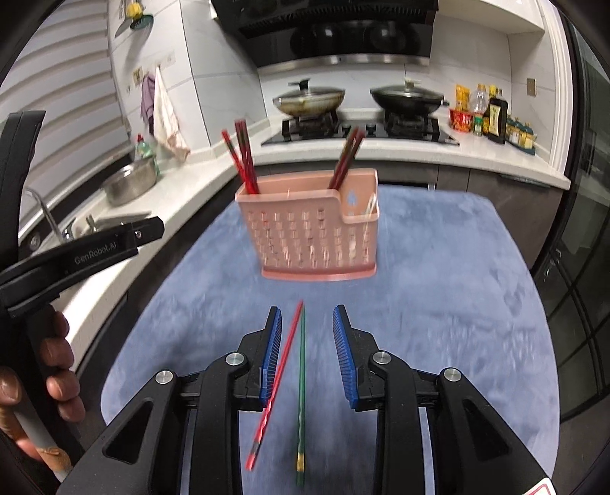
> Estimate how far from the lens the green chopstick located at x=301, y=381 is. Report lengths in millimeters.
approx. 250 millimeters
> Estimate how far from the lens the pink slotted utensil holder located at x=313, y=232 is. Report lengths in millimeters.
approx. 312 millimeters
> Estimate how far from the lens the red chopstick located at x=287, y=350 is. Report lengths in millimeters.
approx. 284 millimeters
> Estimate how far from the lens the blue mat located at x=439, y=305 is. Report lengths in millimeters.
approx. 295 millimeters
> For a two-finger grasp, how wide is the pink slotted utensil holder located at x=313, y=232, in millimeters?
approx. 181 millimeters
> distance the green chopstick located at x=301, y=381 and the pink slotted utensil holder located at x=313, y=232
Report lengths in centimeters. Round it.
approx. 19 centimeters
